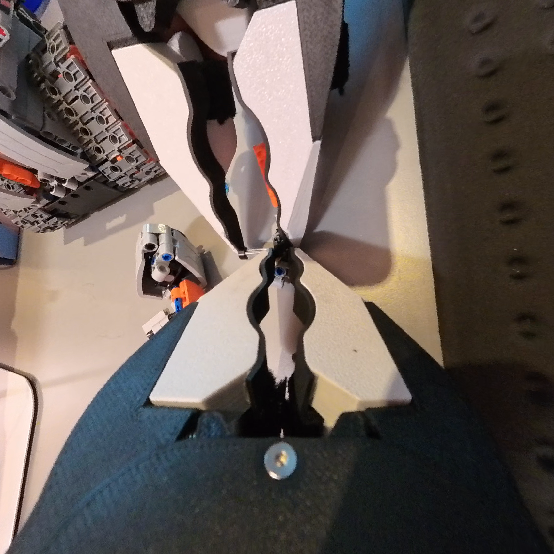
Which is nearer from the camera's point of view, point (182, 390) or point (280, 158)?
point (182, 390)

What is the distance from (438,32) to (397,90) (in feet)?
0.090

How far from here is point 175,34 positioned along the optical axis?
0.338ft

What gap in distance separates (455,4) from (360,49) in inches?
2.03

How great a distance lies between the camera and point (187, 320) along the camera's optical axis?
0.087 meters

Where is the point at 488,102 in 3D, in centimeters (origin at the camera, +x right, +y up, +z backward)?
(8.9, 7.3, -10.8)

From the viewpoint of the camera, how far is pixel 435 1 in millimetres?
123

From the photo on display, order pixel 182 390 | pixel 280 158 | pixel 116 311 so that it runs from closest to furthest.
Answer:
1. pixel 182 390
2. pixel 280 158
3. pixel 116 311

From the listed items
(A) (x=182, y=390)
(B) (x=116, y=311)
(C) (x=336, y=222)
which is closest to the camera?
(A) (x=182, y=390)

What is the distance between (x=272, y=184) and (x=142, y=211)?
5.98 inches

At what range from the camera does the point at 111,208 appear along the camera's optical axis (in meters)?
0.241

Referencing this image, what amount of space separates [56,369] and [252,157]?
258 millimetres

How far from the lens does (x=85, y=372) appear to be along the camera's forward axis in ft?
0.751

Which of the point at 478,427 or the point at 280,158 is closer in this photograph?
the point at 478,427

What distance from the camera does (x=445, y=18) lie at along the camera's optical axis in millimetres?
120

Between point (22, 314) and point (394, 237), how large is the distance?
365 millimetres

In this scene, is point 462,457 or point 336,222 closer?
point 462,457

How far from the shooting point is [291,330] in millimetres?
156

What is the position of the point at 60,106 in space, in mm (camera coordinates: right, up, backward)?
(-135, 107, -168)

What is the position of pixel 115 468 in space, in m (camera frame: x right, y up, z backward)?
(-0.031, -0.037, -0.052)

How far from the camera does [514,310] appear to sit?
0.320ft

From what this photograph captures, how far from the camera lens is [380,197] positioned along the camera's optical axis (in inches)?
5.61

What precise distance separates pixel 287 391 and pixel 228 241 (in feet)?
0.304
